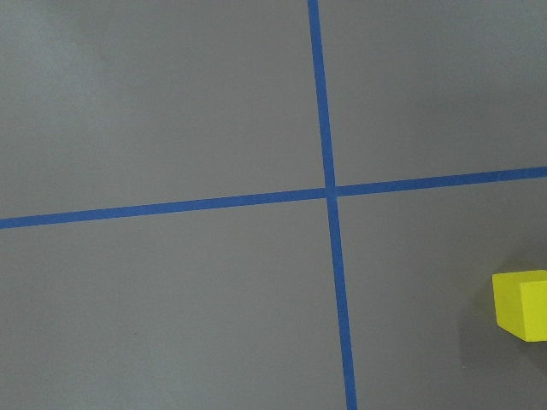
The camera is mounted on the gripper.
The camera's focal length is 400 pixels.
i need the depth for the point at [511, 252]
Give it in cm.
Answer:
37.7 centimeters
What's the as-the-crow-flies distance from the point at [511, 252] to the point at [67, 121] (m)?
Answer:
0.455 meters
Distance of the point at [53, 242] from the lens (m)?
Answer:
0.400 meters
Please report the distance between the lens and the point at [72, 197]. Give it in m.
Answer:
0.399 meters
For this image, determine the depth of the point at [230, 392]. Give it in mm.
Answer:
389 millimeters
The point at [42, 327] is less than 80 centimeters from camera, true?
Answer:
yes
